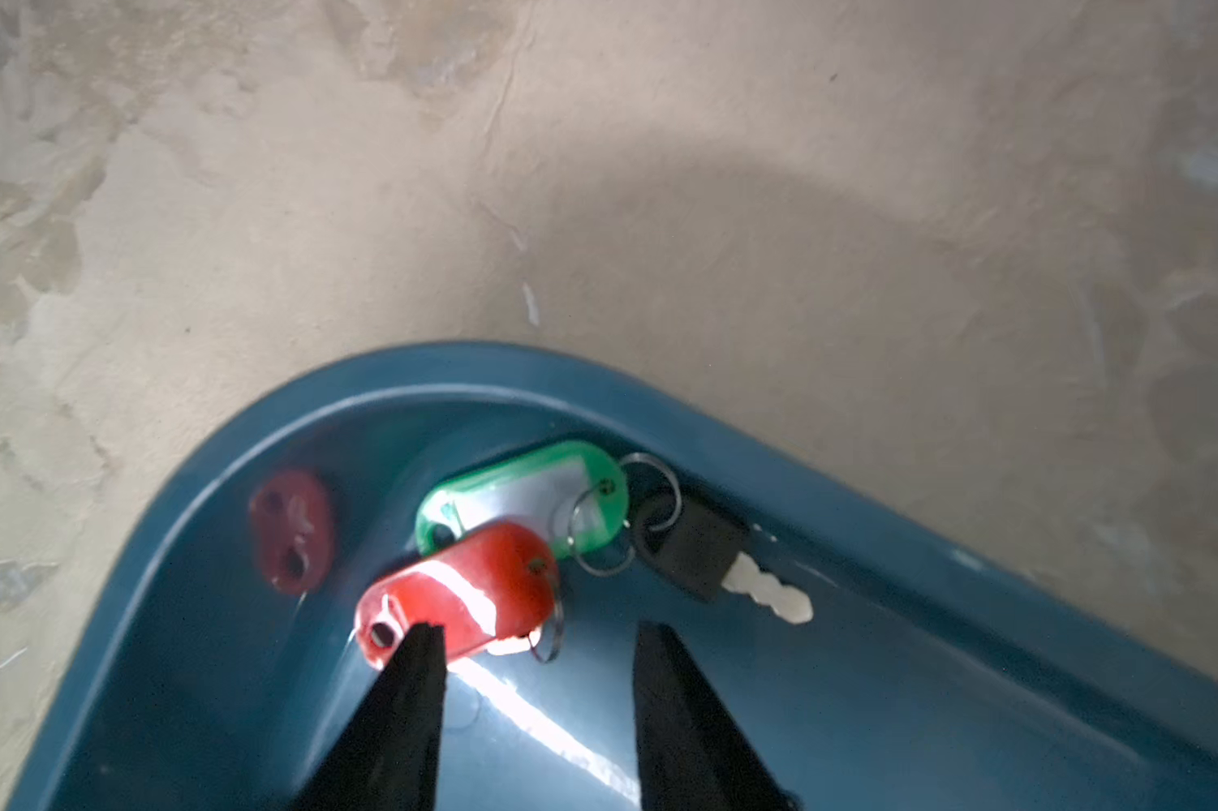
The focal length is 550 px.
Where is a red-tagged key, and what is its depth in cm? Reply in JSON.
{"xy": [460, 601], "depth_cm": 11.8}
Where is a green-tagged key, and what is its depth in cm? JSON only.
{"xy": [519, 495], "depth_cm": 11.9}
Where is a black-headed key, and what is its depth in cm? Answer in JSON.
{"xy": [698, 545], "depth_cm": 11.4}
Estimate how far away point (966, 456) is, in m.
0.112
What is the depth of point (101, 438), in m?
0.145
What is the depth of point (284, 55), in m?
0.139
